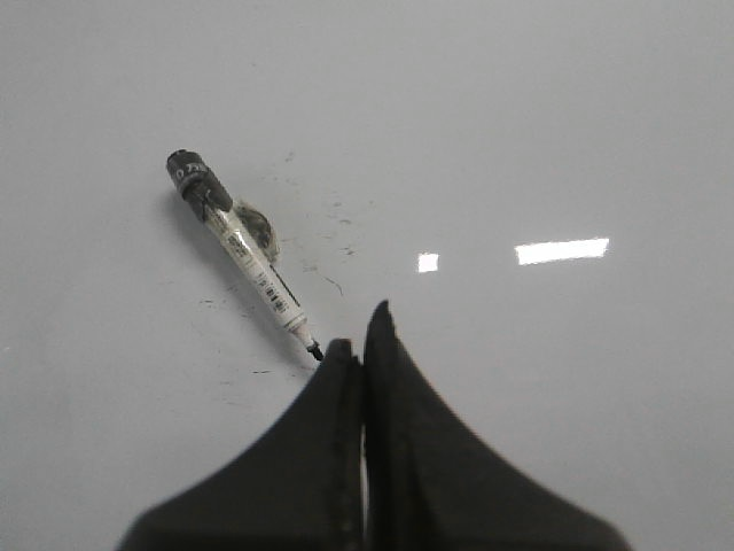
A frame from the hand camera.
Give the 3D distance separating the spot at pixel <383, 86> and the marker located at <243, 257>.
Answer:
My estimate is 13.2 cm.
Not the pixel distance, the real one: how far is the spot at pixel <685, 512> from the whiteboard located at <574, 115>?
Answer:
roughly 22.8 cm
Along the viewing direction, how far away is the marker located at <243, 257>?
Answer:
The camera is 30.2 cm from the marker located at <243, 257>.
Find the distance between the whiteboard located at <574, 115> and the camera.
Answer:
Looks like 33.4 cm.
